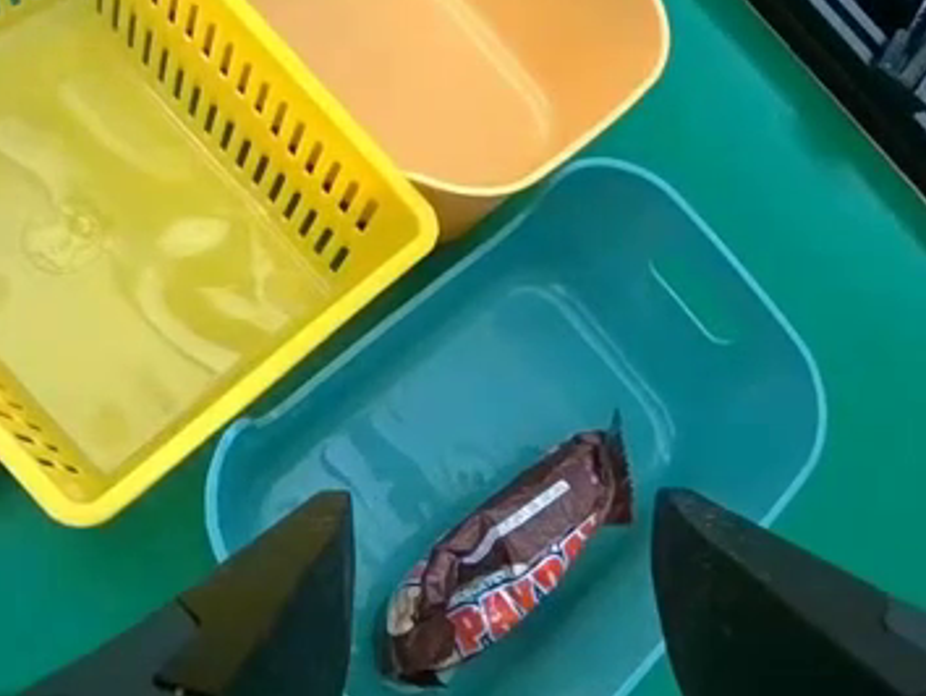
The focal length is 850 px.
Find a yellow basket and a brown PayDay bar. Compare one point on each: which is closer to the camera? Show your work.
Yellow basket: pixel (64, 166), depth ≈ 24.6 cm
Brown PayDay bar: pixel (495, 566), depth ≈ 21.8 cm
Compare the depths: 21.8 < 24.6
Closer: brown PayDay bar
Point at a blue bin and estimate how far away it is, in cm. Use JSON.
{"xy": [600, 315], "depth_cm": 27.5}
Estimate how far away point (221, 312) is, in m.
0.248
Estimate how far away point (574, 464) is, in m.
0.230
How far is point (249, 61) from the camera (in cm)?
22.1
